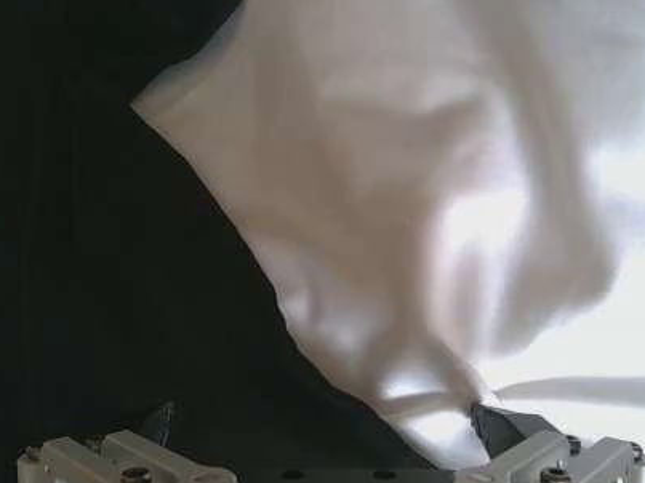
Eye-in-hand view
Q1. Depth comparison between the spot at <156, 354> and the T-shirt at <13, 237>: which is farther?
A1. T-shirt at <13, 237>

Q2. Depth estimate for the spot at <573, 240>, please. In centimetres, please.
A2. 22.0

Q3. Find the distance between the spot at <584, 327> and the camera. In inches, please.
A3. 8.5

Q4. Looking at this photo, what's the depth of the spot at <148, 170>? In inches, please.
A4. 11.4

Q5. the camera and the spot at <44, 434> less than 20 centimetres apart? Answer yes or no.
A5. no

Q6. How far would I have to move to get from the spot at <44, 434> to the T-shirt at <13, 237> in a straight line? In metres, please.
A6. 0.104

